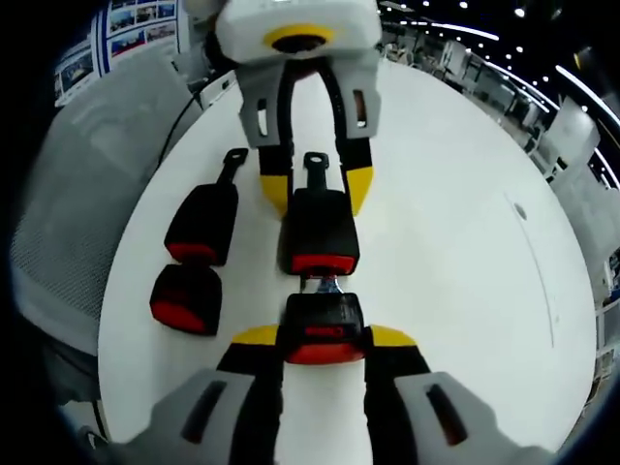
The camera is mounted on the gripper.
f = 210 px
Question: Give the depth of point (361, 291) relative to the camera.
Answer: From the viewpoint of this photo, point (361, 291) is 15.3 centimetres away.

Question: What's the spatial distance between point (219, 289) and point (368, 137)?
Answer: Measured in 3D, the distance from point (219, 289) to point (368, 137) is 15.0 centimetres.

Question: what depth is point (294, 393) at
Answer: Point (294, 393) is at a depth of 10.9 centimetres.

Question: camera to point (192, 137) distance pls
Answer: Seen from the camera, point (192, 137) lies at a depth of 25.7 centimetres.

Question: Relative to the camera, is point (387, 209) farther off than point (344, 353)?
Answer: yes

